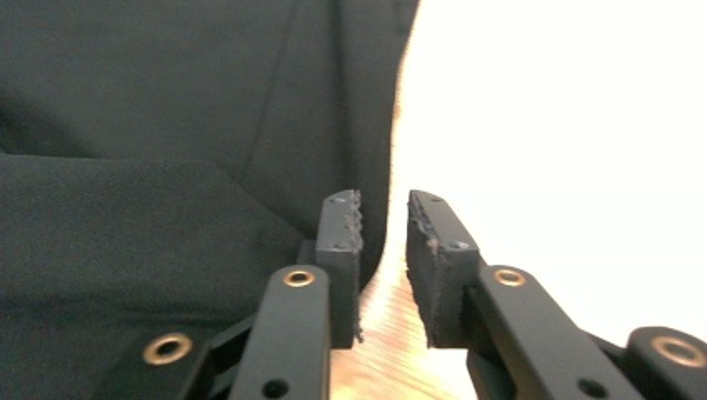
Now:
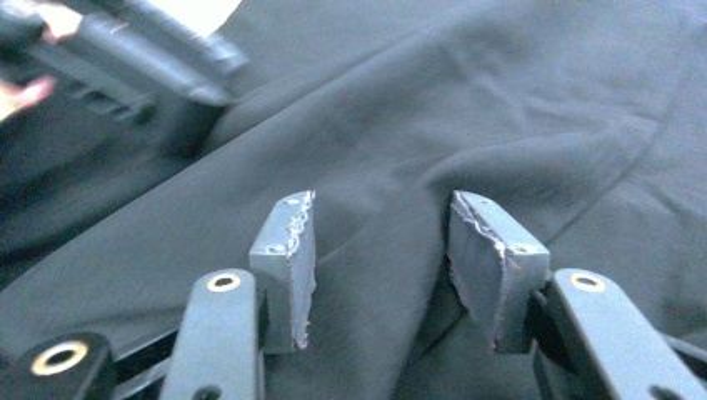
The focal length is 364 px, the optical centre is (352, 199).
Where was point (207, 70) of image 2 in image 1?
out of view
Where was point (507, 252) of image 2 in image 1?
moved
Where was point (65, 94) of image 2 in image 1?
moved
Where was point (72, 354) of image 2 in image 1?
on the gripper
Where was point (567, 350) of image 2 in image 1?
on the gripper
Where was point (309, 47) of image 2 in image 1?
out of view
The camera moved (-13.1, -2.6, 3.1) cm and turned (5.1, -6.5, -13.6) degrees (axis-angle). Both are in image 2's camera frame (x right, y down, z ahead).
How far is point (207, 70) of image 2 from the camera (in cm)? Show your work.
Match in image 1: out of view, so can't triangulate
Depth by eye: about 13.6 cm
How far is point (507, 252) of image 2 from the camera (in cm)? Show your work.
Match in image 1: it moved, so can't triangulate
Depth by eye: about 6.9 cm
